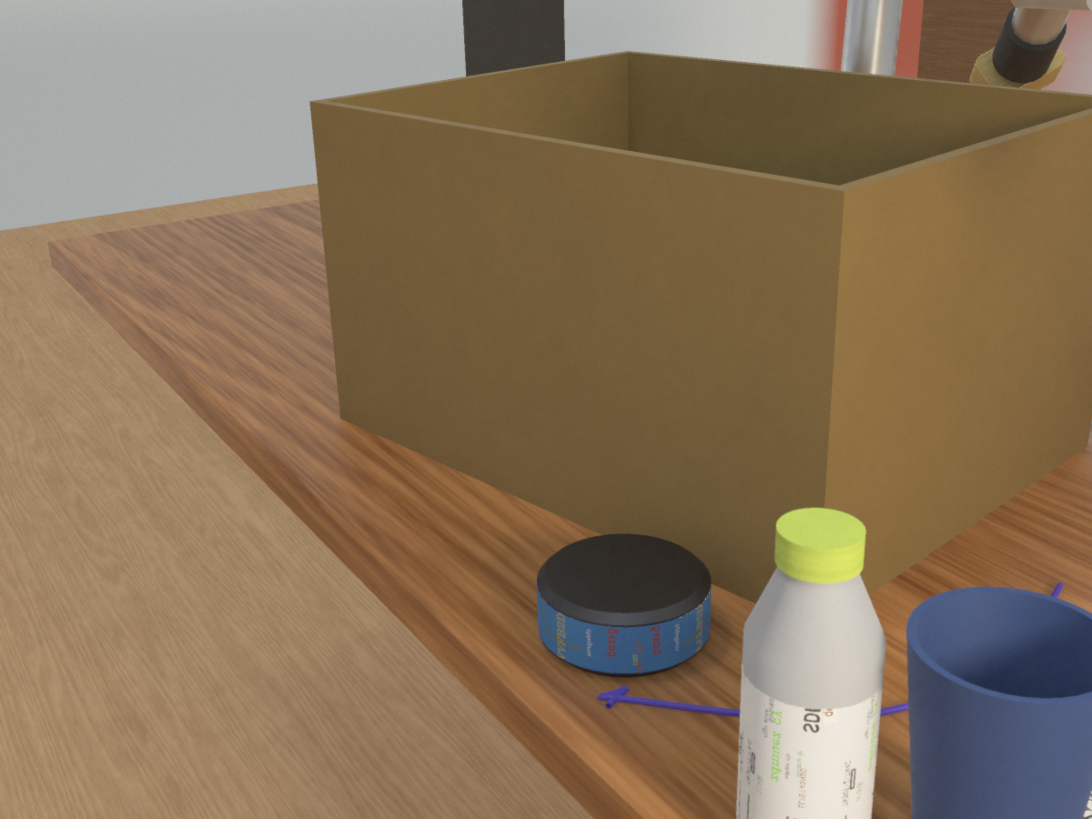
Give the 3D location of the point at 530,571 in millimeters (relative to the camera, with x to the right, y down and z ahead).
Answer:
(-9, 88, 692)

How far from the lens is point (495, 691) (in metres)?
0.610

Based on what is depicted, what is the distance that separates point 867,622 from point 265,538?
2.098m

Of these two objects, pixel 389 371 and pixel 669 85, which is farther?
pixel 669 85

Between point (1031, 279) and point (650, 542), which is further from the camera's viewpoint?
point (1031, 279)

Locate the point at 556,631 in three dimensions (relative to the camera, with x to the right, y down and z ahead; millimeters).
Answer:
(5, 105, 602)

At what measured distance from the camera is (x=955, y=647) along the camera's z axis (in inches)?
18.30

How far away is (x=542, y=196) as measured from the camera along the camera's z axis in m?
0.682

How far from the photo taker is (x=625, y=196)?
639mm

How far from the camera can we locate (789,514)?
445 mm

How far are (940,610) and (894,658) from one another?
0.159 metres

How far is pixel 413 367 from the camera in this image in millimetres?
815

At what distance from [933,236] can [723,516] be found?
0.566ft

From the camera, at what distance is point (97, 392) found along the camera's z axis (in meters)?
3.154

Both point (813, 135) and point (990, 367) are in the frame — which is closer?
point (990, 367)

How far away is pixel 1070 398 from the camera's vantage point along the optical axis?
780 mm

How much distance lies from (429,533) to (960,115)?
42.6 centimetres
